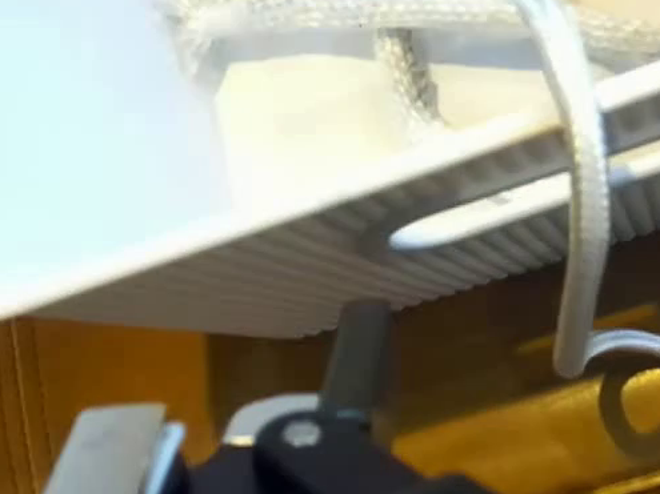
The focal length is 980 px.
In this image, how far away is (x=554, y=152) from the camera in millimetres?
189

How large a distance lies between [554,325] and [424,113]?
88 mm

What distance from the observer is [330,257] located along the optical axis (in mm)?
231

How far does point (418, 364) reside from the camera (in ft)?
1.069

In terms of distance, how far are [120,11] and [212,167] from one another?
5.9cm

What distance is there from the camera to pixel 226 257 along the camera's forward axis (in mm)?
209

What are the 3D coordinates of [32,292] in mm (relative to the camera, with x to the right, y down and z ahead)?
(-58, 9, 206)

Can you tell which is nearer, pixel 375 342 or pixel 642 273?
pixel 375 342

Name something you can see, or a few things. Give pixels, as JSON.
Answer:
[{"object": "white rope", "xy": [587, 203]}]

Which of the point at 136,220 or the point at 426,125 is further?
the point at 426,125

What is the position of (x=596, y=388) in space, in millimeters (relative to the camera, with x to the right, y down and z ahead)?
(84, 45, 301)

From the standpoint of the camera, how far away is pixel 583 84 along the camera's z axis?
17.2 cm

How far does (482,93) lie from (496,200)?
0.384ft

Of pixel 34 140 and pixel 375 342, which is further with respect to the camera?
pixel 34 140

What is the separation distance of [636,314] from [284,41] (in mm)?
167

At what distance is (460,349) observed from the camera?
321mm

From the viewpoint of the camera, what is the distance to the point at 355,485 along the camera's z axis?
0.106m

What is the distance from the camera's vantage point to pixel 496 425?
31.1 centimetres
